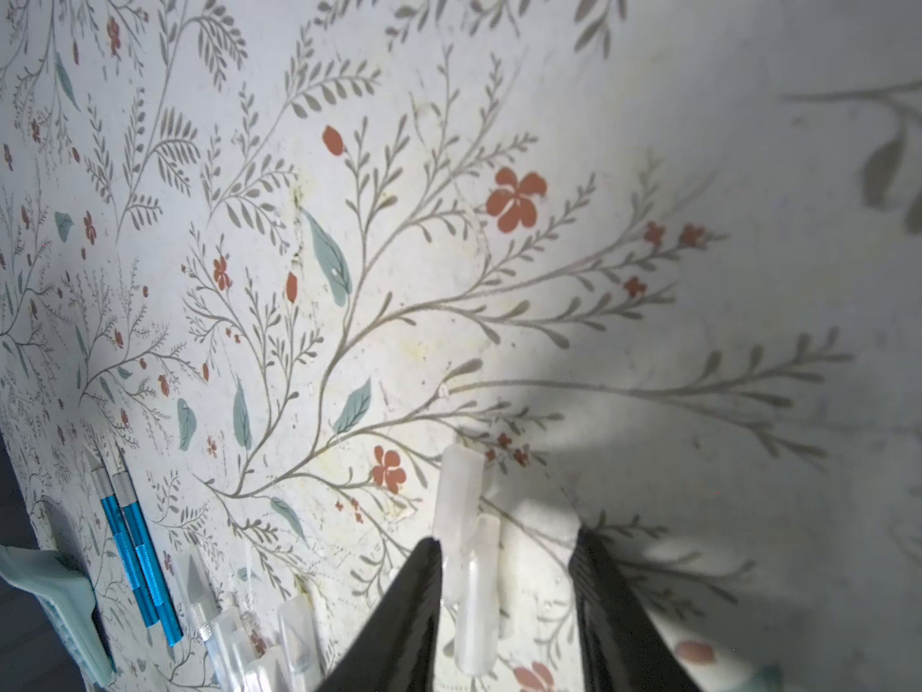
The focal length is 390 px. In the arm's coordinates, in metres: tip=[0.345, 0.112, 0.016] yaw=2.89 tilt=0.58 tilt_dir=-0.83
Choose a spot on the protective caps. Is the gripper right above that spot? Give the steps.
Protective caps: pixel (456, 497)
Spot straight below the gripper: (531, 539)
Offset right in the picture ≈ -0.021 m
Offset up in the picture ≈ 0.008 m
Picture right, in the arm's axes = (cos(yaw), sin(yaw)) = (cos(2.89), sin(2.89)) = (-0.969, 0.249)
Picture up, in the arm's axes = (-sin(yaw), cos(yaw)) = (-0.249, -0.969)
Move = offset right * picture right + offset up * picture up = -0.021 * (-0.969, 0.249) + 0.008 * (-0.249, -0.969) = (0.018, -0.013) m
Goal = tip + move = (0.345, 0.112) + (0.018, -0.013) = (0.363, 0.099) m
Distance to move = sqrt(0.018^2 + (-0.013)^2) = 0.022 m
Lined up (within 0.02 m)? 0.022 >= 0.02, so no
